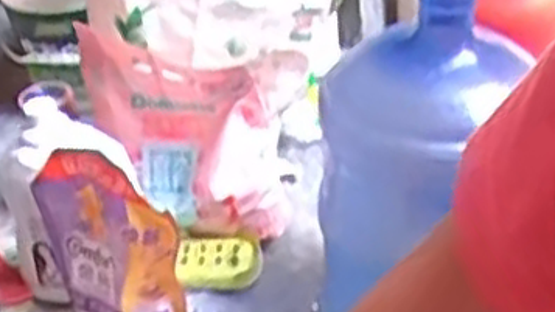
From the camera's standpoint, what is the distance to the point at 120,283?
3.597 feet

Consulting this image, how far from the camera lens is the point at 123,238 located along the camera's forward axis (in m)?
1.075

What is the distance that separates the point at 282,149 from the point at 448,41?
487 millimetres

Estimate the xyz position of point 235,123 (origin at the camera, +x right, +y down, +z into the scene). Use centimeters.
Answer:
(-5.2, -4.0, 124.4)

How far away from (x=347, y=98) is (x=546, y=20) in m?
0.376

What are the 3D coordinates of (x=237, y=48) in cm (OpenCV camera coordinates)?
(-5.2, -13.7, 129.4)

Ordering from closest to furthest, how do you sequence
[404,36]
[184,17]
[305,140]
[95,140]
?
[404,36], [95,140], [184,17], [305,140]

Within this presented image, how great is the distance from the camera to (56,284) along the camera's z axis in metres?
1.232

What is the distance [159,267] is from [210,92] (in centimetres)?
23.1

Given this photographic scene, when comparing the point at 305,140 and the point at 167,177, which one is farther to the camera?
the point at 305,140

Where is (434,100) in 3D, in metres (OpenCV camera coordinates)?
(0.152, -0.054, 0.980)

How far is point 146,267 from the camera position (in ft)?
3.581

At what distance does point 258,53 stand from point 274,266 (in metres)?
0.277

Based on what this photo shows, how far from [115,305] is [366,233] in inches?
11.67

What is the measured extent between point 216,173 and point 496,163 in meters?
0.967

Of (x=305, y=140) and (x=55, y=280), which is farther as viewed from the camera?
(x=305, y=140)

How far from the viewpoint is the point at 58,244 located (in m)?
1.154

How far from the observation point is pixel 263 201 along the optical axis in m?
1.294

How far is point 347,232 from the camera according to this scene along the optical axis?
45.03 inches

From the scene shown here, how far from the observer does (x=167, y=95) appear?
1217 mm

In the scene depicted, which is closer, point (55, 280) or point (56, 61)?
point (55, 280)

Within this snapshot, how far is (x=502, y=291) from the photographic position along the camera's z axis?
0.950 feet

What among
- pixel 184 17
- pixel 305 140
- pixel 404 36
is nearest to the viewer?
pixel 404 36
